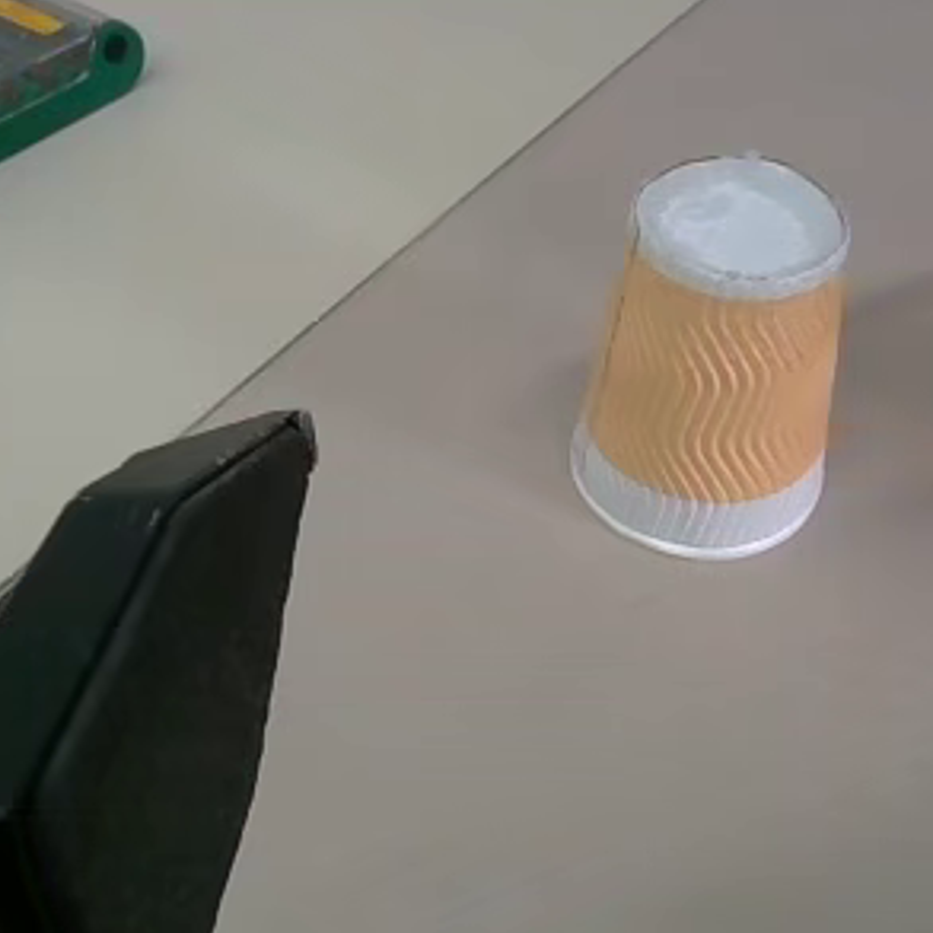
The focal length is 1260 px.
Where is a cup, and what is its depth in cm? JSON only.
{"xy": [705, 412], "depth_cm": 30.4}
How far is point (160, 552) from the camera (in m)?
0.071
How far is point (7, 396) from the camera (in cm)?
35.3
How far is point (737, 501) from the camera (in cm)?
32.0
